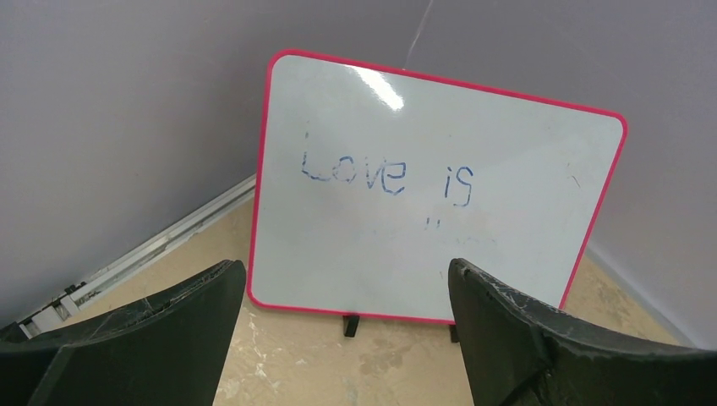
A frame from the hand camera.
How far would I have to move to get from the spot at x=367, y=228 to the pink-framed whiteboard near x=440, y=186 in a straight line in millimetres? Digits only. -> 97
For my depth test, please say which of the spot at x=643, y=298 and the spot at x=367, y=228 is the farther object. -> spot at x=643, y=298
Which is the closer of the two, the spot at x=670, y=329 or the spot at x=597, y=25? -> spot at x=597, y=25
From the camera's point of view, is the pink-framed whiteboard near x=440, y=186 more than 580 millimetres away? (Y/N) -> N.
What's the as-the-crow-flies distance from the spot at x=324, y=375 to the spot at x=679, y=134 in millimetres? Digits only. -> 549
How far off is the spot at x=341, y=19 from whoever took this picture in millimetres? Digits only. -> 472
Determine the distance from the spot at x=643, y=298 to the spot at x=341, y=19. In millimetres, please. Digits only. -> 663
